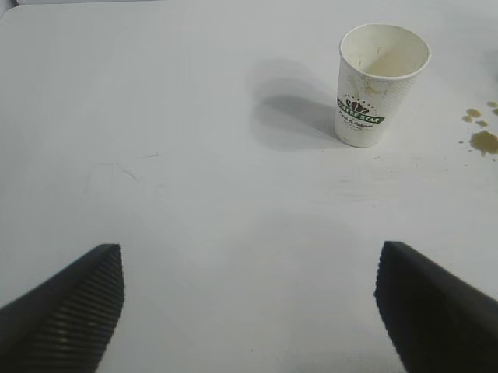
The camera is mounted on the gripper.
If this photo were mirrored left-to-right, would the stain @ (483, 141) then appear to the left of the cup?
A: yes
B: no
A: yes
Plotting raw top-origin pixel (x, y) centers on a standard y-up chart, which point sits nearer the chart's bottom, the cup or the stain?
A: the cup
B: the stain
A: the cup
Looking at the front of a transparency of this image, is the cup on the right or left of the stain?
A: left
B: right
A: left
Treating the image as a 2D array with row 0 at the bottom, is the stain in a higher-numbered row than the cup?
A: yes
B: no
B: no
